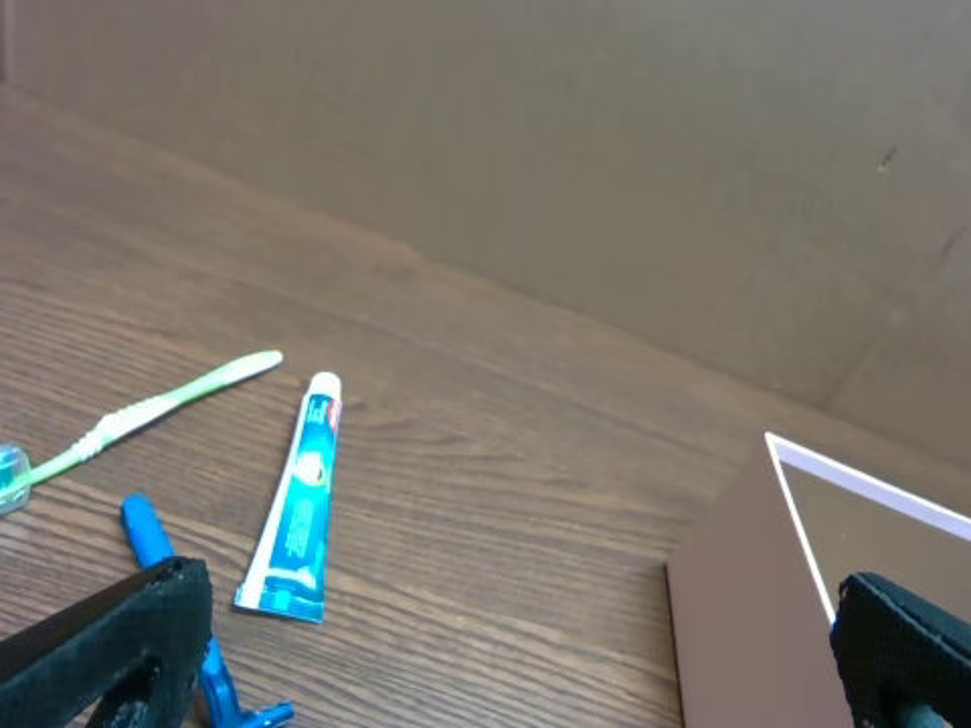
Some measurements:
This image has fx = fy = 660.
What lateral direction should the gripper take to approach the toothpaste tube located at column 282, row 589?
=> left
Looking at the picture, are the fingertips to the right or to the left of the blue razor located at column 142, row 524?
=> right
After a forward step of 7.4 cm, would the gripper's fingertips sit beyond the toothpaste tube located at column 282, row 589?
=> no
